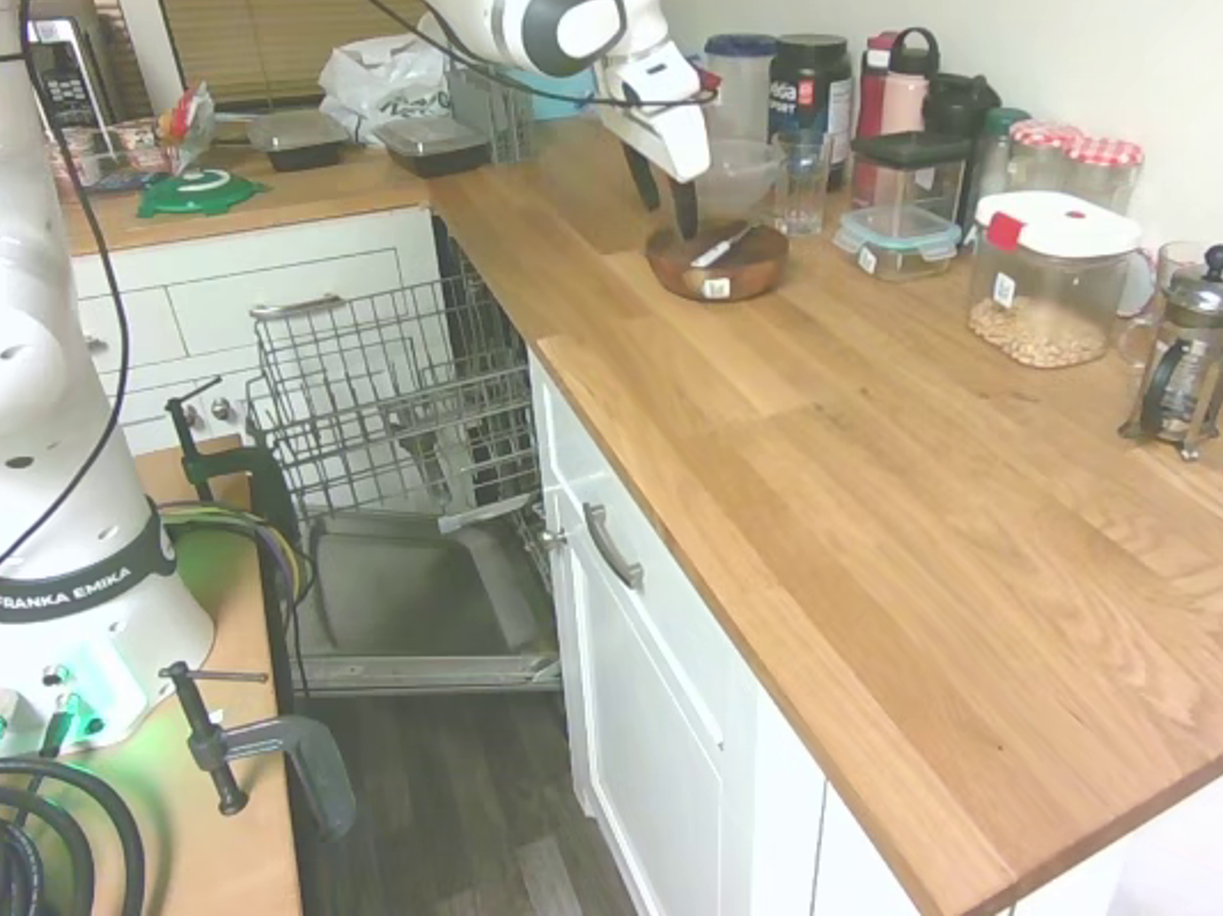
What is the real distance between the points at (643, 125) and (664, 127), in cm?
7.1
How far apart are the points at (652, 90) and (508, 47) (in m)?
0.140
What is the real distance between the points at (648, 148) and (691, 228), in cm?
10.6
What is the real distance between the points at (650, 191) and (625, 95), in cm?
18.5
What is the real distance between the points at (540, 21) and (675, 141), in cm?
17.3
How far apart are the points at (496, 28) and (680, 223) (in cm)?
28.8
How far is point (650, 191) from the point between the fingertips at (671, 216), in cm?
4.4
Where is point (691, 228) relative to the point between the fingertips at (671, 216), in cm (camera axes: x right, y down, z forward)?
2.5, 1.9, -3.8
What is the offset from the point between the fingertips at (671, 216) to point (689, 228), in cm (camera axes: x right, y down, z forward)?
2.2, 2.0, -4.0
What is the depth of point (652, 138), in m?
0.925
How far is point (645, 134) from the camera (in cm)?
93.7
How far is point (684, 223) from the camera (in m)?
0.997
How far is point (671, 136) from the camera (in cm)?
87.8
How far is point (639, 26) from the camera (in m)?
0.863
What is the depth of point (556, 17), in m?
0.781
